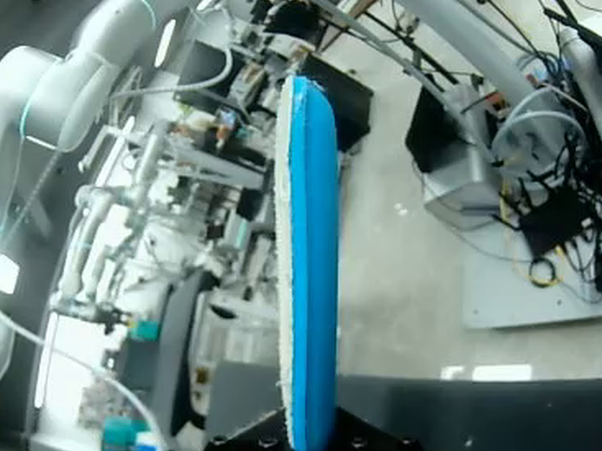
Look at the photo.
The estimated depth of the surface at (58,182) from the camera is 429.7 centimeters.
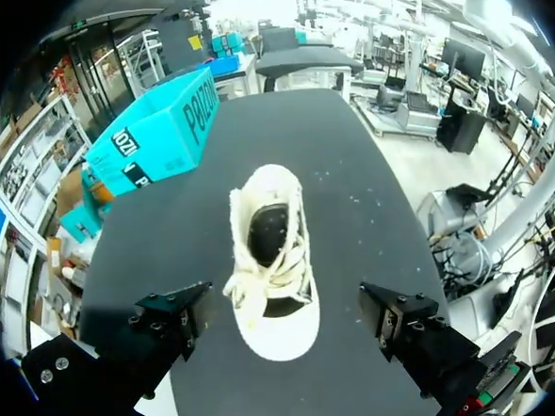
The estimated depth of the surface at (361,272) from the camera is 23.8 centimeters.
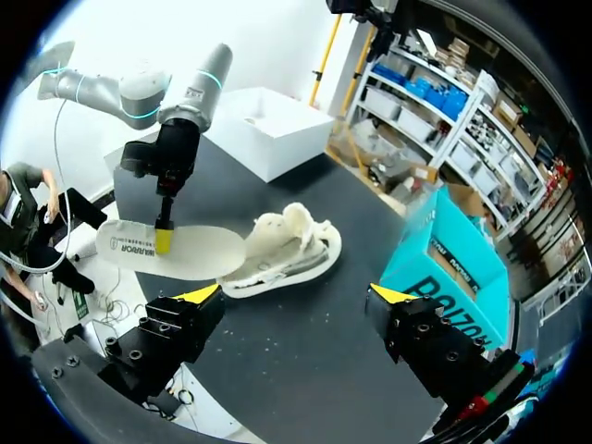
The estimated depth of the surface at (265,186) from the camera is 51.6 centimeters.
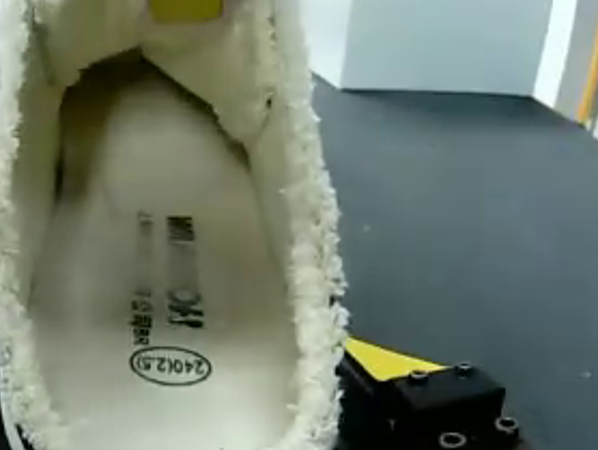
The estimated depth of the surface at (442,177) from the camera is 25.8 centimeters.
